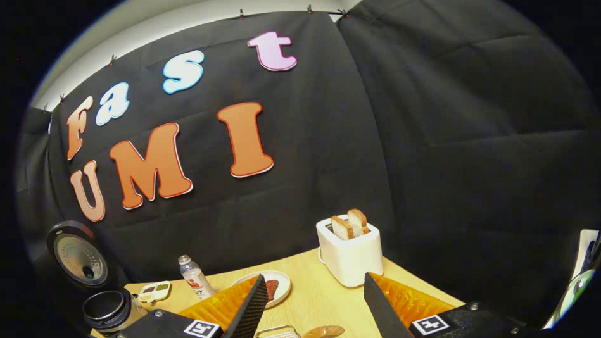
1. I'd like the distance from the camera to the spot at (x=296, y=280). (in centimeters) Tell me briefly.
Maybe 53.6 cm.
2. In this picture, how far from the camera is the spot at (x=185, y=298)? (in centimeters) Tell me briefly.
About 48.2 cm from the camera.
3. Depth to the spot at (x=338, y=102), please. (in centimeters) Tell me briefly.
Somewhere near 80.0 cm.
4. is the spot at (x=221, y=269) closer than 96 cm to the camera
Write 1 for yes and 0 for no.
1
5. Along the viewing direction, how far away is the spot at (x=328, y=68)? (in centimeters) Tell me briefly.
Roughly 79.0 cm from the viewpoint.
